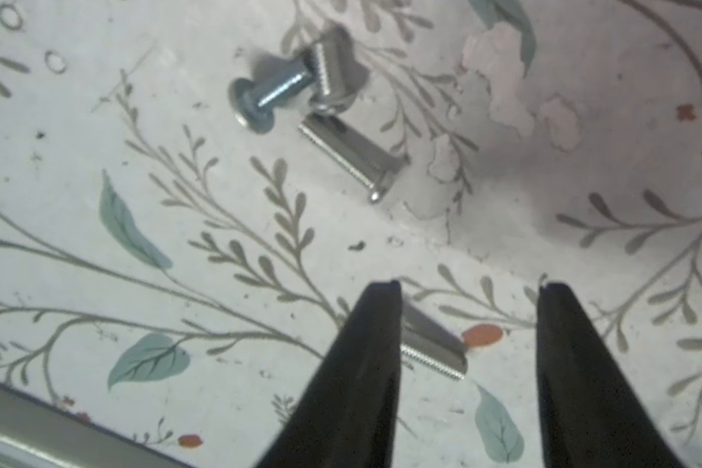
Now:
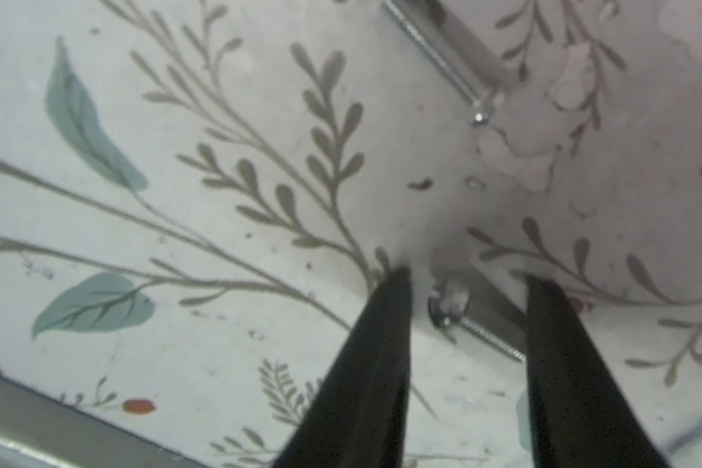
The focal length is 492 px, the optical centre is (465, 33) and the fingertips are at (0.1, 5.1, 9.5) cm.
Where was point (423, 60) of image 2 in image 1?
[337, 158]
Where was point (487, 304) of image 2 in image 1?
[426, 336]
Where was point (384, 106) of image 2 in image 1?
[320, 193]
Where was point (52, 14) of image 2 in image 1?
[97, 155]
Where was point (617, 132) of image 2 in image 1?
[486, 194]
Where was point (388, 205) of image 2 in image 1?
[339, 264]
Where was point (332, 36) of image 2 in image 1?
[275, 149]
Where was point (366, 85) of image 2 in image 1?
[304, 180]
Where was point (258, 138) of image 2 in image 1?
[240, 224]
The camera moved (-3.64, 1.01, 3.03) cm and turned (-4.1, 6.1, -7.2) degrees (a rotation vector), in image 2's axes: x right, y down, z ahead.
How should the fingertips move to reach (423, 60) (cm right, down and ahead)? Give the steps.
Match in image 1: (337, 158)
Lens distortion: small
With the camera's turn undone = (337, 158) rotated by (4.1, -6.1, 7.2) degrees = (269, 104)
Shift in x = 269 - 423 = -154 px
Pixels from centre = 269 - 465 = -196 px
Depth = (focal length * move right - pixels from centre * move ahead) / shift = (492 * (-3.64) - (-196) * 3.03) / (-154) = (-1790.88 - (-593.88)) / (-154) = -1197 / (-154) = 7.8 cm
Right of the camera = (x - centre x) * depth / focal length = (423 - 465) * 7.8 / 492 = -0.7 cm
Down from the camera = (y - centre y) * depth / focal length = (60 - 33) * 7.8 / 492 = 0.4 cm
Offset = (right, down, depth) - fingertips = (-0.7, 0.4, 7.8) - (0.1, 5.1, 9.5) = (-0.8, -4.7, -1.7) cm
Would the fingertips close on that exact spot? no
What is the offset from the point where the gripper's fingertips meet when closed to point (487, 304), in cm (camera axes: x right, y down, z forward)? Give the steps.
Match in image 1: (426, 336)
Lens distortion: small
With the camera's turn undone = (426, 336) rotated by (4.1, -6.1, 7.2) degrees = (340, 284)
Shift in x = 340 - 487 = -147 px
Pixels from centre = 340 - 465 = -125 px
Depth = (focal length * move right - pixels from centre * move ahead) / shift = (492 * (-3.64) - (-125) * 3.03) / (-147) = (-1790.88 - (-378.75)) / (-147) = -1412.13 / (-147) = 9.6 cm
Right of the camera ~ 0.4 cm
Down from the camera ~ 4.9 cm
Offset = (right, down, depth) - fingertips = (0.4, 4.9, 9.6) - (0.1, 5.1, 9.5) = (0.3, -0.2, 0.1) cm
Would the fingertips close on that exact spot? yes
